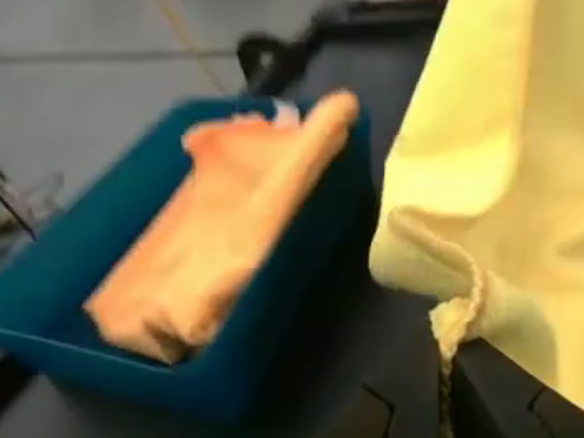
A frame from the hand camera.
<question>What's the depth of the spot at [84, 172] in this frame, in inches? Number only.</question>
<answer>98.7</answer>
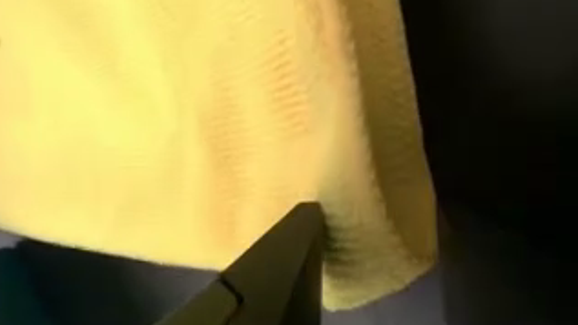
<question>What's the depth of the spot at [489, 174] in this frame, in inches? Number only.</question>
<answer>3.8</answer>
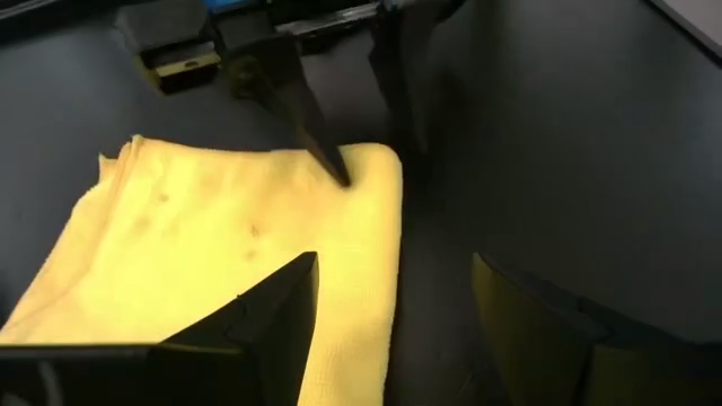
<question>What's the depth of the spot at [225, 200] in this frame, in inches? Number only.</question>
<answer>8.5</answer>
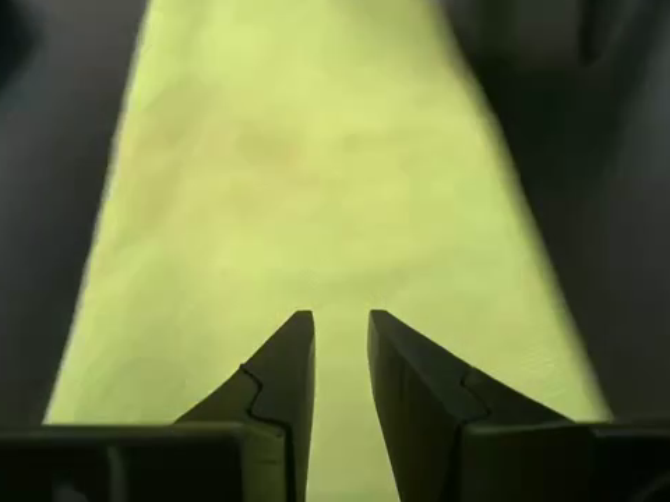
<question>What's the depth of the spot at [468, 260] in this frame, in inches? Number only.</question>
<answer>6.1</answer>
